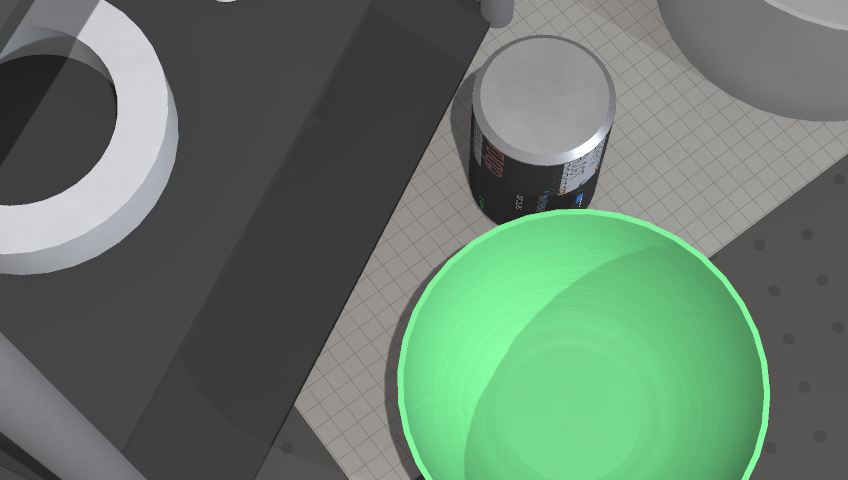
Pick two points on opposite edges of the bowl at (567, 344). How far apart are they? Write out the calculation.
True span ≈ 18.2 cm
Edges: (402, 344), (761, 344)
Span in the image = 761 - 402 = 359 px
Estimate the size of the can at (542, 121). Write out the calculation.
True span ≈ 9.8 cm
Edges: (538, 212), (547, 35)
Span in the image = √((547 - 538)² + (212 - 35)²) = 177 px
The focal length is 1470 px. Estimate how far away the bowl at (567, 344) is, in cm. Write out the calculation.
Distance = focal length × true span / span in the image = 1470 × 18.2 / 359 = 74.5 cm
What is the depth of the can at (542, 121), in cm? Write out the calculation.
Distance = focal length × true span / span in the image = 1470 × 9.8 / 177 = 81.4 cm
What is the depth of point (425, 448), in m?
0.75
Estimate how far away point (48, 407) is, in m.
0.42
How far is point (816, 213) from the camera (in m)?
0.84
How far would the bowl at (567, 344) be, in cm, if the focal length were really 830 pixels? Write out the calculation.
Distance = focal length × true span / span in the image = 830 × 18.2 / 359 = 42.1 cm
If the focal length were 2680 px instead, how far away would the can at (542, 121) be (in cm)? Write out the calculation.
Distance = focal length × true span / span in the image = 2680 × 9.8 / 177 = 148.4 cm
